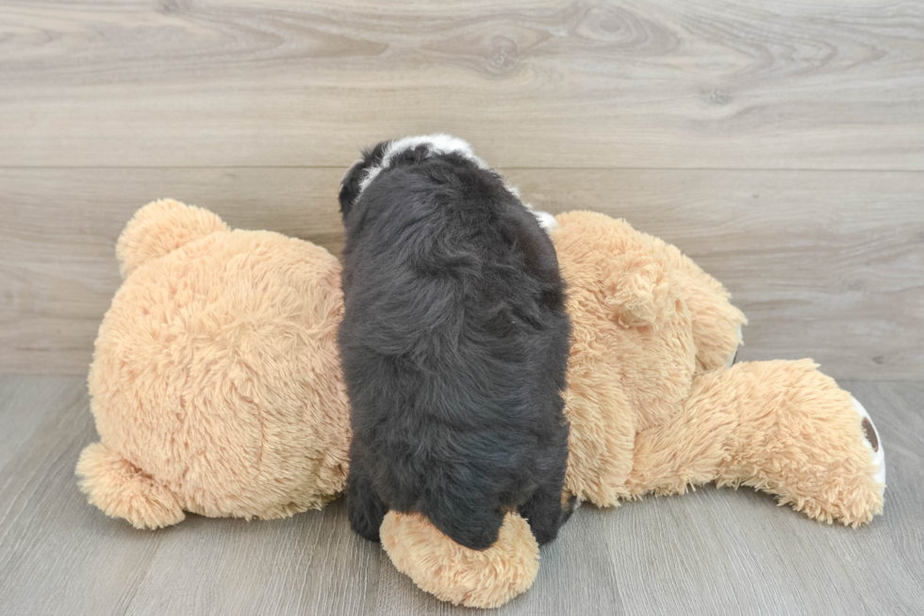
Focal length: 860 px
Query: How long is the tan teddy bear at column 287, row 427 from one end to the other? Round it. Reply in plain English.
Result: Somewhere around 56 cm.
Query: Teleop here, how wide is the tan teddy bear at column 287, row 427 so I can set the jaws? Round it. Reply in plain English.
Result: I'd estimate 28 cm.
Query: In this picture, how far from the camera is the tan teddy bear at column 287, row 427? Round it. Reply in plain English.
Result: The camera is 60 cm from the tan teddy bear at column 287, row 427.
